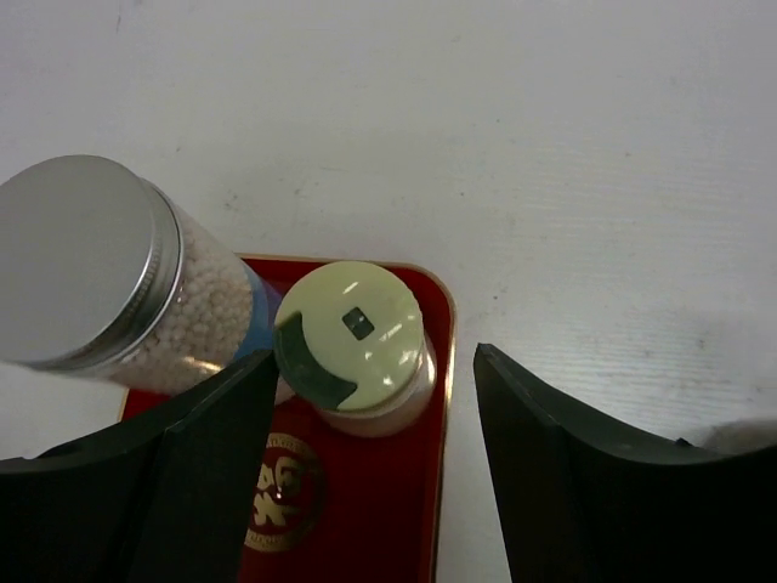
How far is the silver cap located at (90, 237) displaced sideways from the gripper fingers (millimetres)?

70 mm to the left

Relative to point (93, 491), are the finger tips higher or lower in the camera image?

higher

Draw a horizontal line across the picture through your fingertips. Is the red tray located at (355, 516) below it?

yes

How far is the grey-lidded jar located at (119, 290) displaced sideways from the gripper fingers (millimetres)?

60 mm to the left

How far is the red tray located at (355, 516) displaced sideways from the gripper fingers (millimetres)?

12 mm to the left

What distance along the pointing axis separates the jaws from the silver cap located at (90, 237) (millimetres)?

7 mm

